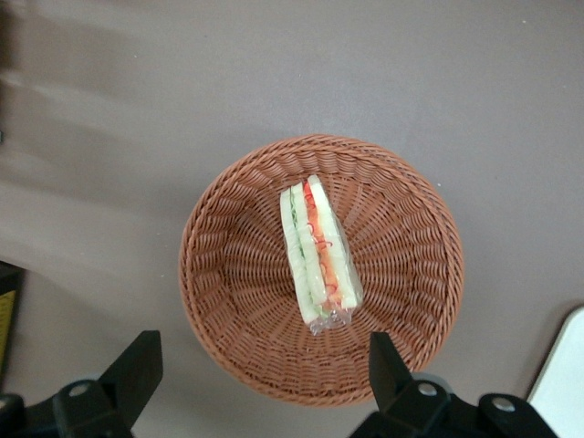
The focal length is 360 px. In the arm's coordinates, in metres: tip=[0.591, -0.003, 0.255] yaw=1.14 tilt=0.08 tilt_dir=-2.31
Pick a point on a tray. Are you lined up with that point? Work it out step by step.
Tray: at (561, 388)
Going straight down, the gripper lands at: (293, 256)
Gap right in the picture ~ 0.313 m
Gap up in the picture ~ -0.185 m
Picture right, in the arm's axes = (cos(yaw), sin(yaw)) = (cos(1.14), sin(1.14)) = (0.418, 0.909)
Picture up, in the arm's axes = (-sin(yaw), cos(yaw)) = (-0.909, 0.418)
Move = gap right * picture right + gap up * picture up = 0.313 * (0.418, 0.909) + (-0.185) * (-0.909, 0.418) = (0.299, 0.207) m
Goal = tip + move = (0.591, -0.003) + (0.299, 0.207) = (0.890, 0.204) m
Distance to move = sqrt(0.299**2 + 0.207**2) = 0.364 m
Lined up (within 0.02 m)? 0.364 >= 0.02, so no
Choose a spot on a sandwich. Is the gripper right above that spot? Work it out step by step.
Sandwich: at (317, 253)
Going straight down, the gripper lands at: (293, 256)
Gap right in the picture ~ 0.021 m
Gap up in the picture ~ 0.004 m
Picture right, in the arm's axes = (cos(yaw), sin(yaw)) = (cos(1.14), sin(1.14)) = (0.418, 0.909)
Picture up, in the arm's axes = (-sin(yaw), cos(yaw)) = (-0.909, 0.418)
Move = gap right * picture right + gap up * picture up = 0.021 * (0.418, 0.909) + 0.004 * (-0.909, 0.418) = (0.005, 0.021) m
Goal = tip + move = (0.591, -0.003) + (0.005, 0.021) = (0.596, 0.018) m
Distance to move = sqrt(0.005**2 + 0.021**2) = 0.022 m
Lined up (within 0.02 m)? 0.022 >= 0.02, so no
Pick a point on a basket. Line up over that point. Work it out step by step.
Basket: at (227, 274)
Going straight down, the gripper lands at: (293, 256)
Gap right in the picture ~ -0.084 m
Gap up in the picture ~ -0.042 m
Picture right, in the arm's axes = (cos(yaw), sin(yaw)) = (cos(1.14), sin(1.14)) = (0.418, 0.909)
Picture up, in the arm's axes = (-sin(yaw), cos(yaw)) = (-0.909, 0.418)
Move = gap right * picture right + gap up * picture up = -0.084 * (0.418, 0.909) + (-0.042) * (-0.909, 0.418) = (0.003, -0.094) m
Goal = tip + move = (0.591, -0.003) + (0.003, -0.094) = (0.594, -0.097) m
Distance to move = sqrt(0.003**2 + (-0.094)**2) = 0.094 m
Lined up to begin with (within 0.02 m)? 0.094 >= 0.02, so no
